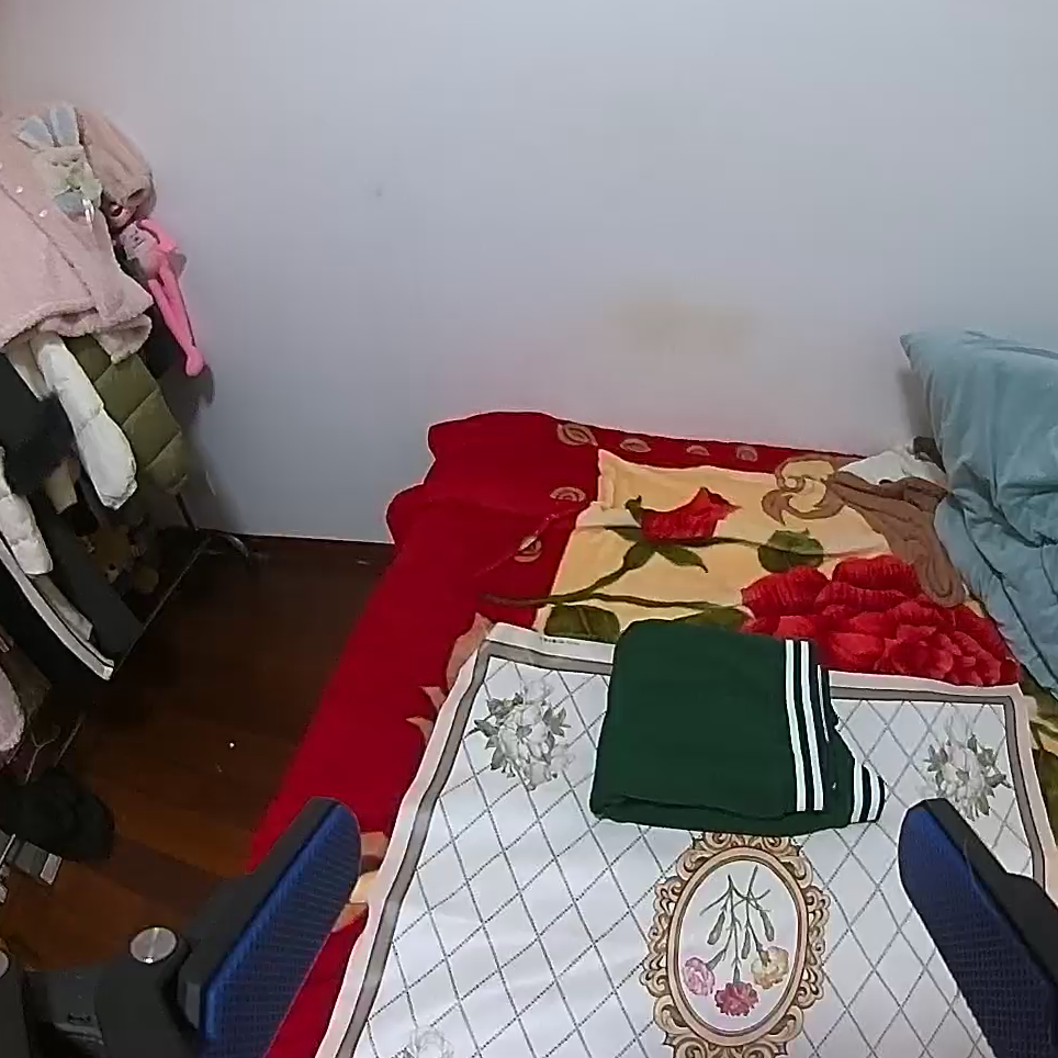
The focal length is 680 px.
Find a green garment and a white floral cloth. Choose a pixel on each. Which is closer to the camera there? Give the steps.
Green garment: pixel (721, 741), depth ≈ 82.9 cm
White floral cloth: pixel (708, 970), depth ≈ 66.1 cm
Comparison: 66.1 < 82.9
Closer to the camera: white floral cloth
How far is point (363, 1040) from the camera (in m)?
0.574
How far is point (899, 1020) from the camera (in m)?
0.598
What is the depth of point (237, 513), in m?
1.767
